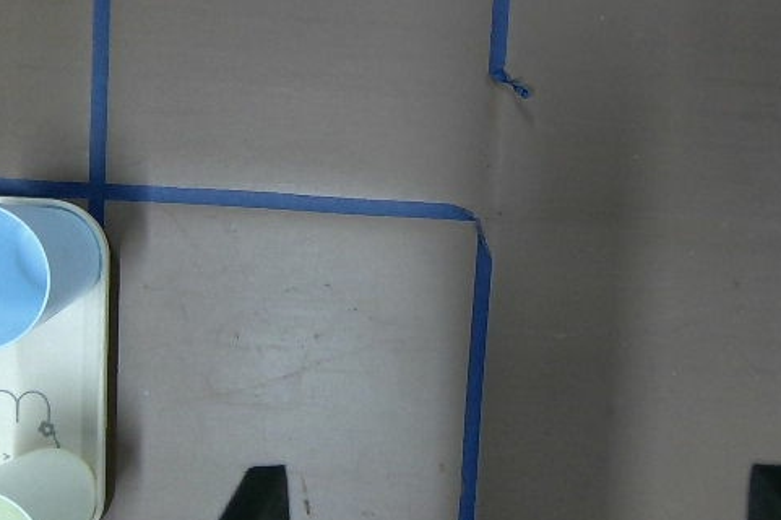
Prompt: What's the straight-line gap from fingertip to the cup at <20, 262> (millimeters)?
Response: 420 millimeters.

